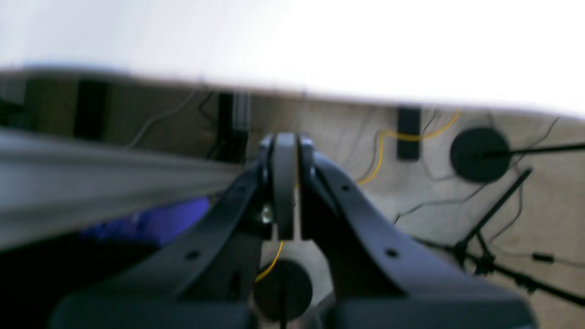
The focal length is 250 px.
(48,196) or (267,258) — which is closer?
(48,196)

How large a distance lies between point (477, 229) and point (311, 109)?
0.798m

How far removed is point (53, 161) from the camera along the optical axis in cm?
16.0

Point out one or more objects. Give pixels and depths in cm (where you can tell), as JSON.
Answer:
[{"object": "yellow cable", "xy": [412, 138]}, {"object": "dark stand", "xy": [485, 263], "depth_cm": 84.8}]

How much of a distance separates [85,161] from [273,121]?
0.783 m

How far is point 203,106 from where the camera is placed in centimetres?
94.2

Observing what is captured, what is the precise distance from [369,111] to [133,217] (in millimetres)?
867

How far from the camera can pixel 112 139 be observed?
0.935 meters

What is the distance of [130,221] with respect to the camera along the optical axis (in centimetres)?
28.3

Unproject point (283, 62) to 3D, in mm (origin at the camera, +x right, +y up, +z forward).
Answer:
(-7, 76, 187)

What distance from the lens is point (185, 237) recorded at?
6.3 centimetres

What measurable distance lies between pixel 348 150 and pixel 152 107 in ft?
2.476

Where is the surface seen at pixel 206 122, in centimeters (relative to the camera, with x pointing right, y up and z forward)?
(-32.2, 15.9, 94.1)

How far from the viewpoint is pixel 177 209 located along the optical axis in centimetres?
32.4

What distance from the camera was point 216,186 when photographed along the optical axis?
1.685ft

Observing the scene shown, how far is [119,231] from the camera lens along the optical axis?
0.919 ft

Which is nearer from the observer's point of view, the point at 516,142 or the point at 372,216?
the point at 372,216

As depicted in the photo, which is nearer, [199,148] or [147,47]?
[147,47]
